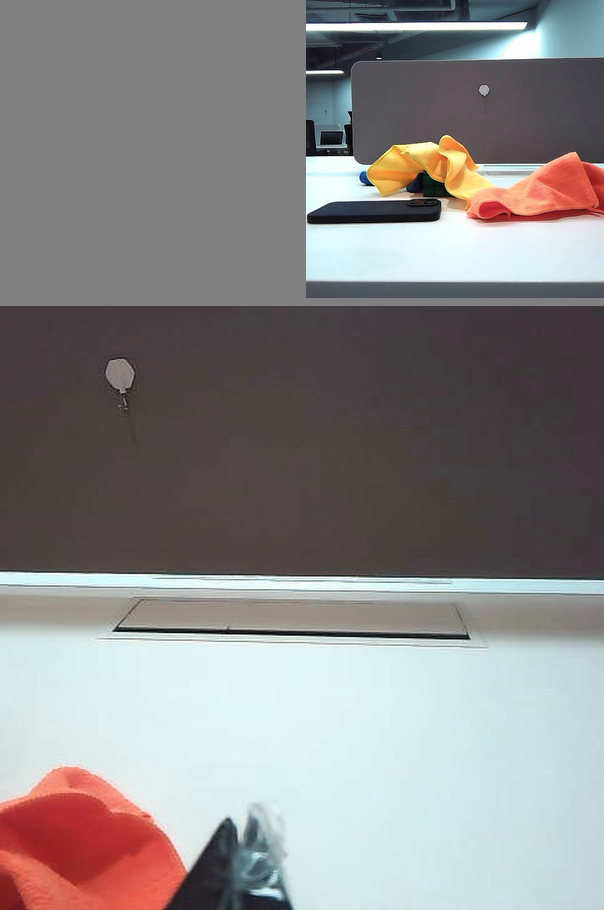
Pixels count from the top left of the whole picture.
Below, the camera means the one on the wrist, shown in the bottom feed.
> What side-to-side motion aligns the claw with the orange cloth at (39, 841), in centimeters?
left by 11.2 centimetres
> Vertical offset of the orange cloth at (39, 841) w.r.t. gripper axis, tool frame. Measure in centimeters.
down by 15.1 centimetres
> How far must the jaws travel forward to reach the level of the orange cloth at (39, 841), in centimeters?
10.6 centimetres
